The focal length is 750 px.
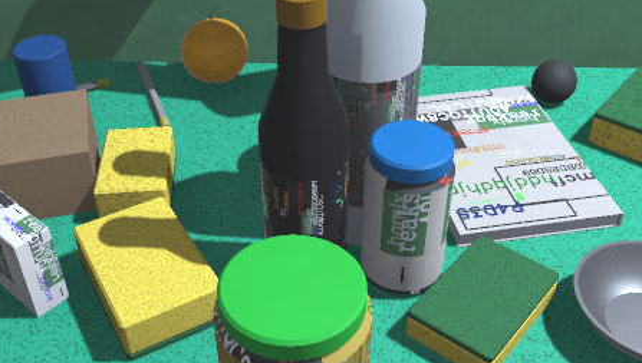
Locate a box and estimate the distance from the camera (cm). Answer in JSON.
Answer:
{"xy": [12, 247], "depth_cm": 49.7}

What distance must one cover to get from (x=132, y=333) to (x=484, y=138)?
363 millimetres

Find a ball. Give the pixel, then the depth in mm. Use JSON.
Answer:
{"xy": [555, 81], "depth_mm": 731}

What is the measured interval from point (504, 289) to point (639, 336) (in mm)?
95

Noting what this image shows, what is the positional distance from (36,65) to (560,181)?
1.543ft

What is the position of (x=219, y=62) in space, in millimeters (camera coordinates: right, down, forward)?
(-103, -120, 754)

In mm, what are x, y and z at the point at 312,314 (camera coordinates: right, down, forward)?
(-4, 65, 369)

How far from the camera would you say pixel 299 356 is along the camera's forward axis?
1.187ft

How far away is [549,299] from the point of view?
0.546 meters

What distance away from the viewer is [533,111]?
0.724 metres

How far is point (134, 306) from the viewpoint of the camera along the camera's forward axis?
50.0 cm

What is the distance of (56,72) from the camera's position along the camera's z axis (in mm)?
680

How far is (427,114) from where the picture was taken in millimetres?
721

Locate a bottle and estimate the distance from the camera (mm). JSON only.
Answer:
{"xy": [303, 125], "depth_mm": 460}

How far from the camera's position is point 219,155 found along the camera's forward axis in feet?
2.274

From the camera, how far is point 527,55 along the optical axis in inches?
47.48
